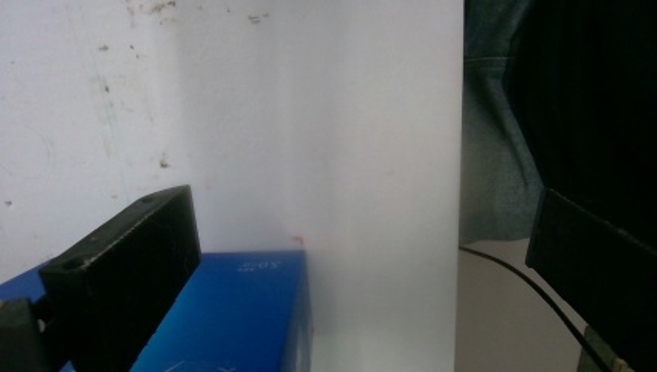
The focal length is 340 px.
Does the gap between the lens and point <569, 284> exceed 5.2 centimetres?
yep
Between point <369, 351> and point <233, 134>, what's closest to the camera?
point <233, 134>
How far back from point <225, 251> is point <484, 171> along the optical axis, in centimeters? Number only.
5.3
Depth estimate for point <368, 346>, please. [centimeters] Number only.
33.5
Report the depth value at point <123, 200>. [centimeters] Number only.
30.2
